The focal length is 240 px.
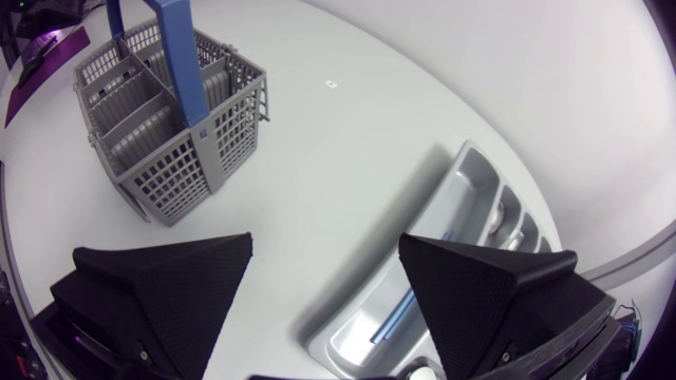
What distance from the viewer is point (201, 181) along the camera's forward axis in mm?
204

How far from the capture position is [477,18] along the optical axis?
0.36 metres

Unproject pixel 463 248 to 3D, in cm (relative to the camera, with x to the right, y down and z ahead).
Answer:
(4.6, 2.4, 7.0)

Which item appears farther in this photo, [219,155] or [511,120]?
[511,120]

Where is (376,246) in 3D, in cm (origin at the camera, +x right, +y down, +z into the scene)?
(5.5, 7.9, 26.5)

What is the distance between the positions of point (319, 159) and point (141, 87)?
226 mm

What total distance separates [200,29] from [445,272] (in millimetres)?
563

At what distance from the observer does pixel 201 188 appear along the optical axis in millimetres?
214

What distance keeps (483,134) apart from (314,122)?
0.39m

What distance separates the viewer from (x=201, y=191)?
0.22m

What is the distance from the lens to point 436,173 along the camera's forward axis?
347mm

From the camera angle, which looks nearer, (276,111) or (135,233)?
(135,233)

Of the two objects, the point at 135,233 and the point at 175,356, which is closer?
the point at 175,356

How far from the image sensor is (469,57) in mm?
432

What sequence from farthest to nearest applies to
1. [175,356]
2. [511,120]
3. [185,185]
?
[511,120] > [185,185] > [175,356]

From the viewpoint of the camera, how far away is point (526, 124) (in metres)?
0.43

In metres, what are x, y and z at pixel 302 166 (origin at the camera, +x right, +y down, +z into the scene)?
(-0.031, -0.014, 0.291)

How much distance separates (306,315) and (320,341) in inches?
1.61

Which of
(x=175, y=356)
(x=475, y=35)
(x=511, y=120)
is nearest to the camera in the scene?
(x=175, y=356)

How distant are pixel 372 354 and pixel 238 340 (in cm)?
13.7

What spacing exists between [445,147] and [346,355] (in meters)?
0.35

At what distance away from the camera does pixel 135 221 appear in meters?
0.20

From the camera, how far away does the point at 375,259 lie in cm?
25.7
